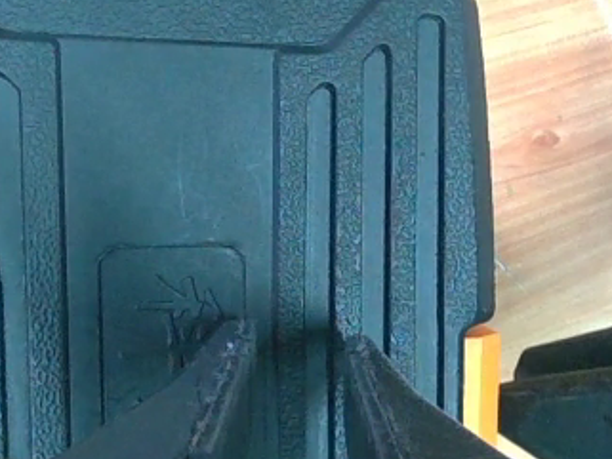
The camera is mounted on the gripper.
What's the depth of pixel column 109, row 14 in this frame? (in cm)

13.8

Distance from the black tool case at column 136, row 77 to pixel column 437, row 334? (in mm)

81

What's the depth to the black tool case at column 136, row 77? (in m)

0.139

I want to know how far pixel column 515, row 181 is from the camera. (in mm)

239

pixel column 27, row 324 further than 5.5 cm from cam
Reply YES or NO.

YES

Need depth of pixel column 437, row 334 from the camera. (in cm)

15.9

